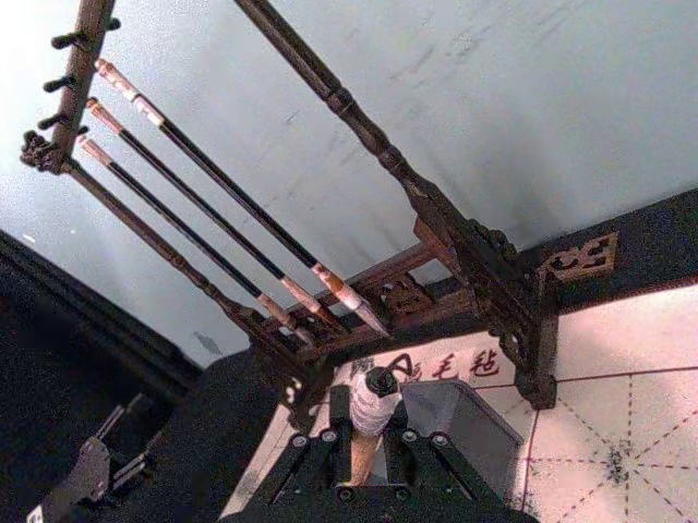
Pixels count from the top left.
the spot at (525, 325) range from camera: 10.3 in.
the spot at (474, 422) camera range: 8.8 in.
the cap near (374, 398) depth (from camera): 5.6 in.
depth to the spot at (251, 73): 14.5 in.
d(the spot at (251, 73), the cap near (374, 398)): 12.6 in.
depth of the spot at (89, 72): 11.2 in.
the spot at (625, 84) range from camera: 10.3 in.
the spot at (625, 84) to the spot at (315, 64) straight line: 7.6 in.
